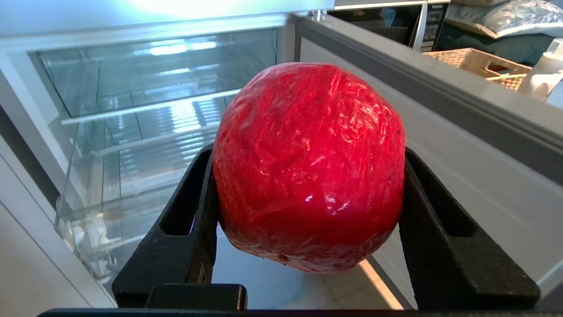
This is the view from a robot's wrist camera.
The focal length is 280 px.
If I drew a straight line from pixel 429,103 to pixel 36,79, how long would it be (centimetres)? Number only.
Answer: 62.1
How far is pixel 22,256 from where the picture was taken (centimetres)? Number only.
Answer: 67.8
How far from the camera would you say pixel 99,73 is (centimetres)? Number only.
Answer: 53.6
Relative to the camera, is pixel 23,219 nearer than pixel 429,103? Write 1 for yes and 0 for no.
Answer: 0
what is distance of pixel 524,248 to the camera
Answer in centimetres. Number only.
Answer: 26.9
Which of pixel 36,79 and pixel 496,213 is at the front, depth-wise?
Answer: pixel 496,213
